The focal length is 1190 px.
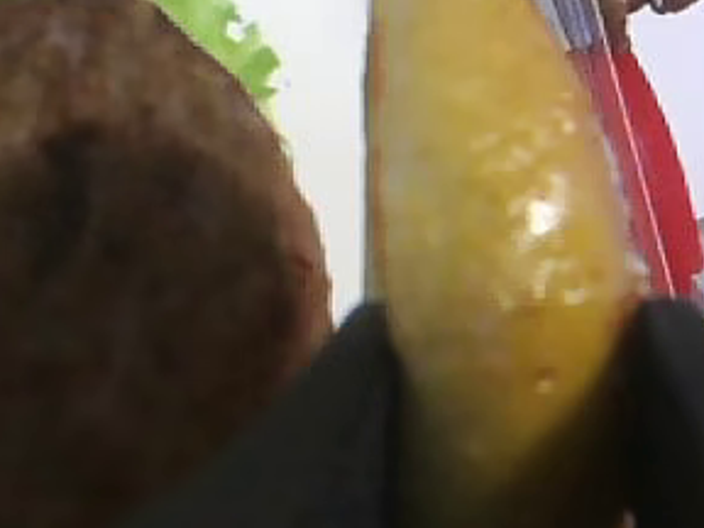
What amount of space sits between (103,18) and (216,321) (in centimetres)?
3.7

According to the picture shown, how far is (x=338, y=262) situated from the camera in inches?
11.05

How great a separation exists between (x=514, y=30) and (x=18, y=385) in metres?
0.06

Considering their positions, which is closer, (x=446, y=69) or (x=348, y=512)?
(x=348, y=512)

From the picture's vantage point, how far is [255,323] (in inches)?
5.61

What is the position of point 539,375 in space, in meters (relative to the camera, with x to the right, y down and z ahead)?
(0.016, 0.010, 0.106)

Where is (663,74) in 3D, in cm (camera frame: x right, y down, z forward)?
(9.9, -6.0, 37.0)

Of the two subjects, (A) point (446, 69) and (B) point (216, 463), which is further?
(A) point (446, 69)

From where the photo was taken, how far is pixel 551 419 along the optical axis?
107 millimetres

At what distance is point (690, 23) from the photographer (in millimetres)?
385

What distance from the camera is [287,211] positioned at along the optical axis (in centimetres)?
15.1

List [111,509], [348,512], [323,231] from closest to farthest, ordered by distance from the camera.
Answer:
[348,512] → [111,509] → [323,231]

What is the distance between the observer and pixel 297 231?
0.501 feet

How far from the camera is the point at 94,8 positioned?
0.464 feet

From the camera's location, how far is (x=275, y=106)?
27.0cm

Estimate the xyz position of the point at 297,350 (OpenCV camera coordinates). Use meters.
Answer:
(-0.006, 0.010, 0.147)

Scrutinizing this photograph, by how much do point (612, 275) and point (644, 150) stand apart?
21.7 centimetres

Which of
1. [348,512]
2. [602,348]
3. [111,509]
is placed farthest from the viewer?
[111,509]

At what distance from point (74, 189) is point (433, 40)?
0.04 metres

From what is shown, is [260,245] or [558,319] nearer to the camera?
[558,319]

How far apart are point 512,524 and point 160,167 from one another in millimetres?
57

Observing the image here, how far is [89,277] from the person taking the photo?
0.433 feet
